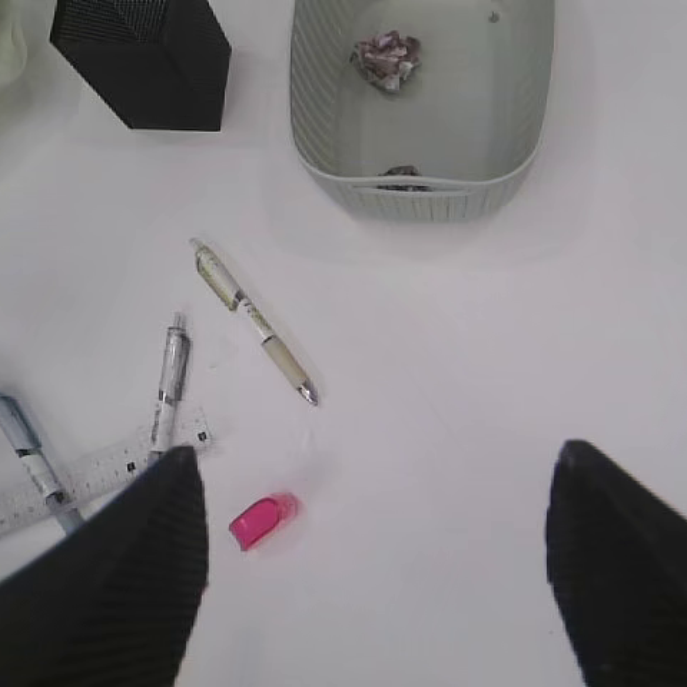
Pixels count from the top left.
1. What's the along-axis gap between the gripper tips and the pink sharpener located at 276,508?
23.5 cm ahead.
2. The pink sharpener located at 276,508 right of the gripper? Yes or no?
no
